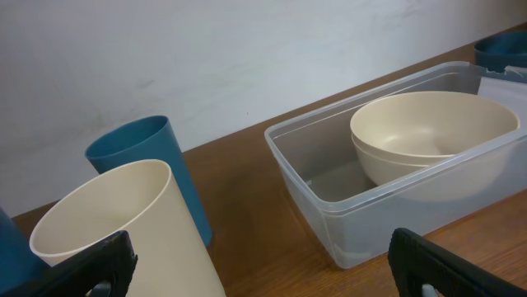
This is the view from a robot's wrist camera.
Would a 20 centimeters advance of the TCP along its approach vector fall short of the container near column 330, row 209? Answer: nope
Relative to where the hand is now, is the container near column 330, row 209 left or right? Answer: right
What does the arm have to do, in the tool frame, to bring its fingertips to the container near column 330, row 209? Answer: right by 5.7 centimeters; down by 7.5 centimeters; forward by 11.1 centimeters
